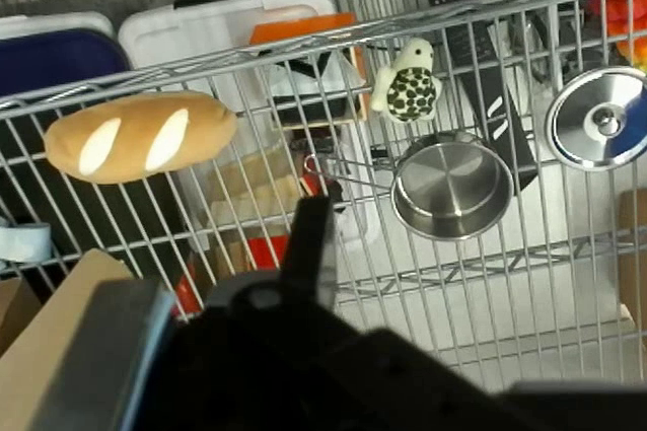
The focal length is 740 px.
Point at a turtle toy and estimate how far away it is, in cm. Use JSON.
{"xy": [408, 87], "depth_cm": 54.8}
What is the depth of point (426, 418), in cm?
8.4
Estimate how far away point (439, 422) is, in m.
0.08
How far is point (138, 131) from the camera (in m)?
0.53
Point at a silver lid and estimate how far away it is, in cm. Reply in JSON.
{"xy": [605, 115], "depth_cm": 61.6}
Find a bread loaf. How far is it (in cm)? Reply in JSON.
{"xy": [142, 135], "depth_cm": 52.8}
